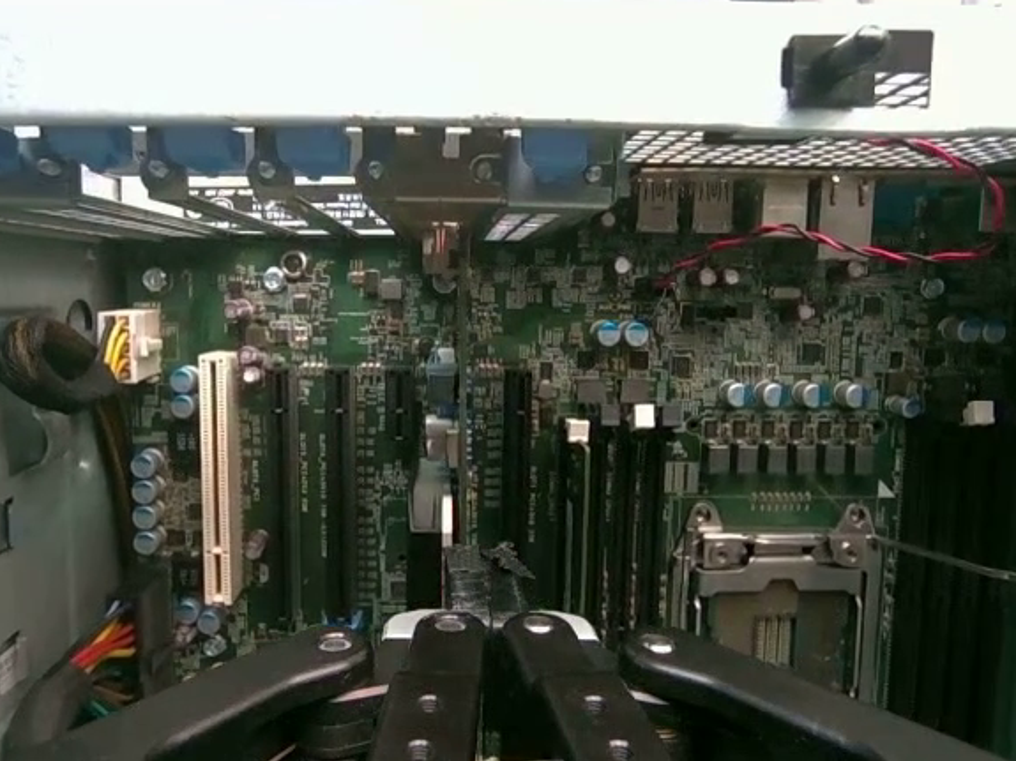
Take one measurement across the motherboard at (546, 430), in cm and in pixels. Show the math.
True size ≈ 27.4 cm
Endpoints: (134, 416), (904, 443)
Size in the image = √((904 − 134)² + (443 − 416)²) = 770 px
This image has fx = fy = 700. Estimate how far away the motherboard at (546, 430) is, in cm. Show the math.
Depth = focal length × true size / size in the image = 700 × 27.4 / 770 = 24.9 cm
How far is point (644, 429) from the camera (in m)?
0.230
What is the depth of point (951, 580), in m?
0.249
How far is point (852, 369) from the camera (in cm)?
24.4
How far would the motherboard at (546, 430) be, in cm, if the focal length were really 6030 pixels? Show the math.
Depth = focal length × true size / size in the image = 6030 × 27.4 / 770 = 214.6 cm
